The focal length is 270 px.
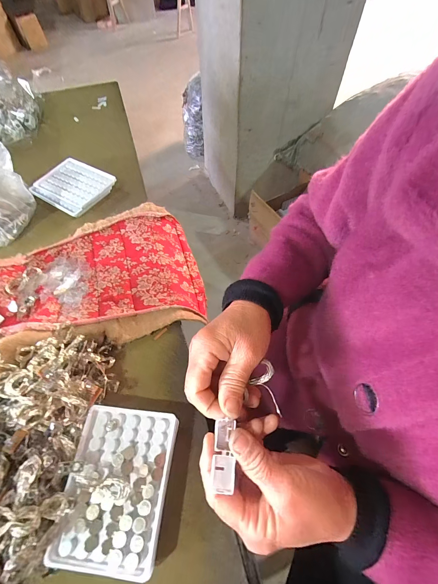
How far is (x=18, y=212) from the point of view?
0.467m

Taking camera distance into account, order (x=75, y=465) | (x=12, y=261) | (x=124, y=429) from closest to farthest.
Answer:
(x=75, y=465) → (x=124, y=429) → (x=12, y=261)

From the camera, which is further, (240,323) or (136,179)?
(136,179)

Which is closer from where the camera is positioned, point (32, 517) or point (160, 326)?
point (32, 517)

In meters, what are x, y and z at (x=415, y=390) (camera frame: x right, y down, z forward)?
(0.157, 0.078, 0.216)

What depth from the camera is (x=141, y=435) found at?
28.6 centimetres

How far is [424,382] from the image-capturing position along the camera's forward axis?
0.211 meters

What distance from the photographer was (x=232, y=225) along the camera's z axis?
4.765ft

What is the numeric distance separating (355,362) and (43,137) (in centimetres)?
80.4

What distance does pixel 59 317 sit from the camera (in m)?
0.364

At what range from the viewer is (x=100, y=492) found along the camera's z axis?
25.7cm

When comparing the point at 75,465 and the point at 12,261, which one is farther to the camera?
the point at 12,261

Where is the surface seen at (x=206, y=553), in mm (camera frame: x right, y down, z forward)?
(-12, 249, 257)

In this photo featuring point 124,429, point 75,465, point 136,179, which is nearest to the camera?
point 75,465

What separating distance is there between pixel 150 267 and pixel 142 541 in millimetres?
318

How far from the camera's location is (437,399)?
0.199m

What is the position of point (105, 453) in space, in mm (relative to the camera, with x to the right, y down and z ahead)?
(-116, 165, 277)

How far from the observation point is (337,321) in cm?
29.6

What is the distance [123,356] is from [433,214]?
34.6 centimetres

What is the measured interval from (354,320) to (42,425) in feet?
1.086

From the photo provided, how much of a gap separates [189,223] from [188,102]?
2.538 ft

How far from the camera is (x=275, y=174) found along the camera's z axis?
3.985 feet

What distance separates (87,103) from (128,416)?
821mm
